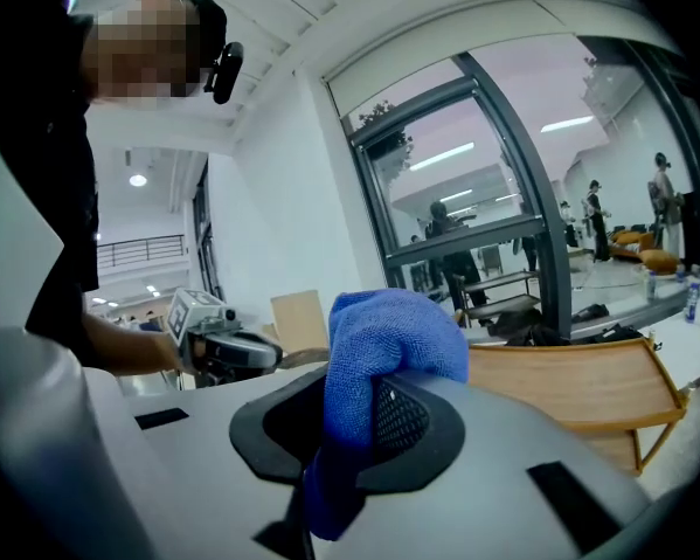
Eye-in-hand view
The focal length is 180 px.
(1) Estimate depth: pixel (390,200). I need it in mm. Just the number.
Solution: 1022
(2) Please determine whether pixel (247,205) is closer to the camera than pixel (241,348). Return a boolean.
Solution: False
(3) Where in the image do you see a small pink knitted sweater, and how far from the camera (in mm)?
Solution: Small pink knitted sweater not found
